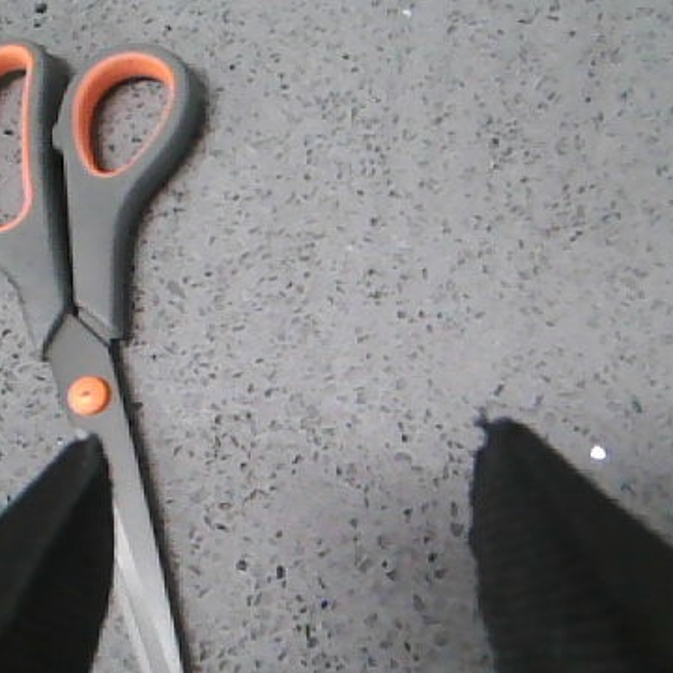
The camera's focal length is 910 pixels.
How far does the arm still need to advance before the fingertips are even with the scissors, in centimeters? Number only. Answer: 14.0
